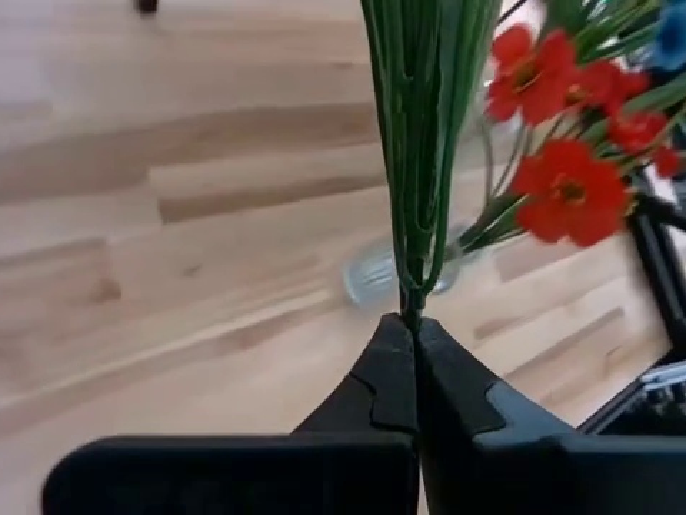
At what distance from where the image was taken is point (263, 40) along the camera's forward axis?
0.419 meters

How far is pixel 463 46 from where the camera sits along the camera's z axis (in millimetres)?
82

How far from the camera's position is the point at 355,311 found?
0.415m

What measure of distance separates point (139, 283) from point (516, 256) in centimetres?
40.2

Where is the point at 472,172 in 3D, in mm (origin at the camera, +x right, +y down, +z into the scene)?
(147, -96, 515)

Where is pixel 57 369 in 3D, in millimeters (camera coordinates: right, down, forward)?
(-180, 71, 302)

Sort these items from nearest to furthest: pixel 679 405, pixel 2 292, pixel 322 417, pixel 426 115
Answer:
pixel 322 417
pixel 426 115
pixel 2 292
pixel 679 405

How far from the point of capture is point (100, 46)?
13.81 inches

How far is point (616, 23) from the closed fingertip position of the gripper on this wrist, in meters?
0.242

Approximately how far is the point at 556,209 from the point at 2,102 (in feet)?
1.147

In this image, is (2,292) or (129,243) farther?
(129,243)

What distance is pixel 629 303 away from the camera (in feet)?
2.085

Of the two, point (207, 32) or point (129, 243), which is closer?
point (129, 243)

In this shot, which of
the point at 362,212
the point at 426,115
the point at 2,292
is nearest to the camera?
the point at 426,115

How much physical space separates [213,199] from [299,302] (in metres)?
0.107

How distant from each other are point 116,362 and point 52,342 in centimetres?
4.0

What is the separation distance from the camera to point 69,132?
33.0 cm

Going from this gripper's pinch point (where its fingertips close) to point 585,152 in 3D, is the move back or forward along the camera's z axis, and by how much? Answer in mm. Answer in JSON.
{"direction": "forward", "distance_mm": 104}

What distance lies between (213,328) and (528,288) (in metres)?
0.364

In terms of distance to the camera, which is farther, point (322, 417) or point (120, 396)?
point (120, 396)

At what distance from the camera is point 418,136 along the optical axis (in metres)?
0.090

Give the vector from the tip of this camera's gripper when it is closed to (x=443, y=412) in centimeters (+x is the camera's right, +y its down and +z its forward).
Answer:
(-0.1, 0.4, -3.8)

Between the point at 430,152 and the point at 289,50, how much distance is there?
38.7 cm

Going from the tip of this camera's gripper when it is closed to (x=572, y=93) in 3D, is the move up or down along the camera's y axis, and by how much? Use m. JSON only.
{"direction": "up", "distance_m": 0.099}

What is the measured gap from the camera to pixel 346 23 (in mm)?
470

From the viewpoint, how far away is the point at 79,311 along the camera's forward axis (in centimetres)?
31.4

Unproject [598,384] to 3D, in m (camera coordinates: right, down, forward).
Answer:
(0.325, 0.161, 0.566)
